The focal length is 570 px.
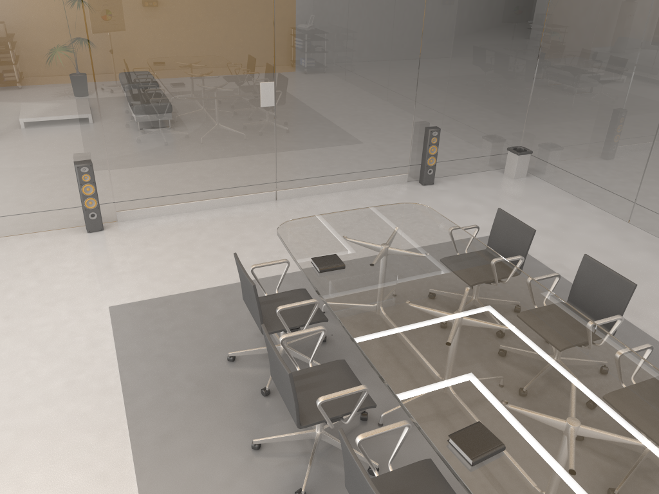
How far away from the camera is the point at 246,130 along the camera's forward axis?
5965mm

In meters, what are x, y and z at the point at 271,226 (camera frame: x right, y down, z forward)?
(-0.59, -0.21, 5.87)

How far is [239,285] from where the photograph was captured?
4.84 metres

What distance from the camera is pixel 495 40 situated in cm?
669

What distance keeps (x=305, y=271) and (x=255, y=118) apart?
2779 mm

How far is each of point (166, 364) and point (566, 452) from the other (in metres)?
2.61

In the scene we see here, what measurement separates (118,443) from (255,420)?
0.79 meters

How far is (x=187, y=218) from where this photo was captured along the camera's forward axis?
598cm

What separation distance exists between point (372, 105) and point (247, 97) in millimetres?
1454

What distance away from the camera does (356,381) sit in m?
3.22

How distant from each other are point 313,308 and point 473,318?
0.97 m

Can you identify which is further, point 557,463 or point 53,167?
point 53,167

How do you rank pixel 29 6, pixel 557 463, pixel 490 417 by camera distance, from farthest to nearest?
1. pixel 29 6
2. pixel 490 417
3. pixel 557 463

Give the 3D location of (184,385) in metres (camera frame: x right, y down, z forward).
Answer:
(-0.95, 0.91, 3.74)

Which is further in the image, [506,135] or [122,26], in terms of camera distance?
[506,135]

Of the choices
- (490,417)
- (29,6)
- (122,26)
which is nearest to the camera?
(490,417)

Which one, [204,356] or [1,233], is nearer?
[204,356]

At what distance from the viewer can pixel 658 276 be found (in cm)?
522

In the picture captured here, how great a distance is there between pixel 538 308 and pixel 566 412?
87 cm

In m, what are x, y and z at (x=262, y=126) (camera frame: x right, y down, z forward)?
(-0.70, -1.27, 6.02)

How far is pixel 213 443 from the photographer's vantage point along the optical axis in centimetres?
332

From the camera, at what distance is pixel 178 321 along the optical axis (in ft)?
14.3

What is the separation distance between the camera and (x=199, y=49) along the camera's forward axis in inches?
213
